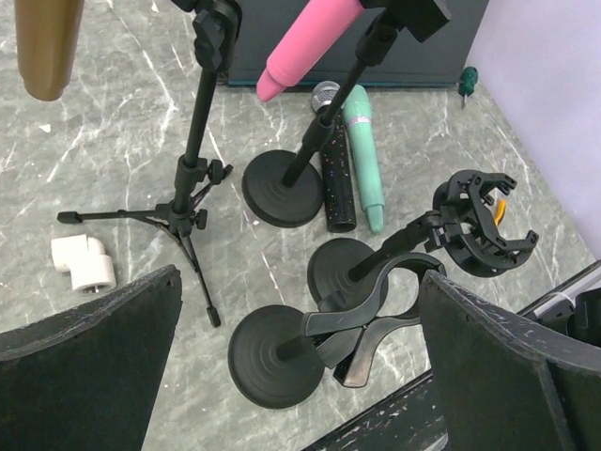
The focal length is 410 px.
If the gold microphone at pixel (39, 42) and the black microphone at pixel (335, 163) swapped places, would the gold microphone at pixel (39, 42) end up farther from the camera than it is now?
yes
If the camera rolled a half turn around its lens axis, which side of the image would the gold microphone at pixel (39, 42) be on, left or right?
right
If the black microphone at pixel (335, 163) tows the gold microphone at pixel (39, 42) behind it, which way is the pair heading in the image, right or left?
right
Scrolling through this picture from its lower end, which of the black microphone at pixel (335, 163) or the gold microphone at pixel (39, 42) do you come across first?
the black microphone
